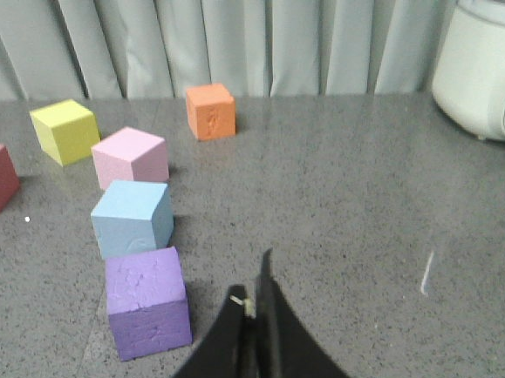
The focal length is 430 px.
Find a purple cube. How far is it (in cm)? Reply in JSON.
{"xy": [146, 289], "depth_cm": 33.3}
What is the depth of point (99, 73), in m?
0.734
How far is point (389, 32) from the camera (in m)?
0.716
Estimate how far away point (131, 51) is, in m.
0.723
